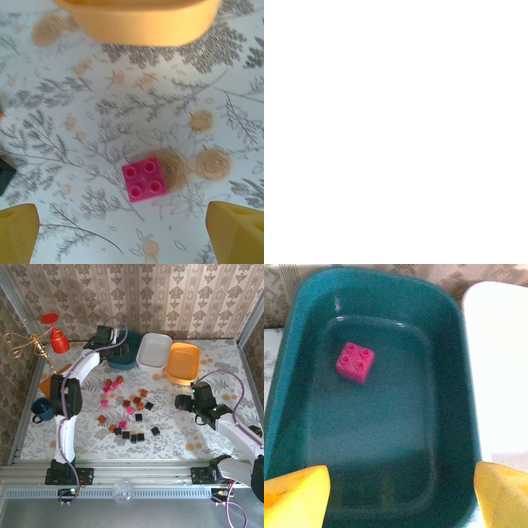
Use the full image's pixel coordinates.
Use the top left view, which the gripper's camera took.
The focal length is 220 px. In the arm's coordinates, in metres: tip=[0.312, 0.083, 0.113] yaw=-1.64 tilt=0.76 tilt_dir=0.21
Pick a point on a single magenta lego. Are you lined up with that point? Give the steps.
Single magenta lego: pixel (144, 179)
Spot straight below the gripper: (150, 203)
Gap right in the image: about -0.001 m
Gap up in the image: about 0.020 m
Image right, in the arm's axes = (cos(yaw), sin(yaw)) = (cos(-1.64), sin(-1.64)) = (-0.069, -0.998)
Image up, in the arm's axes = (-sin(yaw), cos(yaw)) = (0.998, -0.069)
Move = gap right * image right + gap up * image up = -0.001 * (-0.069, -0.998) + 0.020 * (0.998, -0.069) = (0.020, 0.000) m
New position = tip + move = (0.312, 0.083) + (0.020, 0.000) = (0.332, 0.083) m
Distance to move = sqrt(0.020^2 + 0.000^2) = 0.02000 m
Lined up (within 0.02 m)? 0.02000 >= 0.02, so no
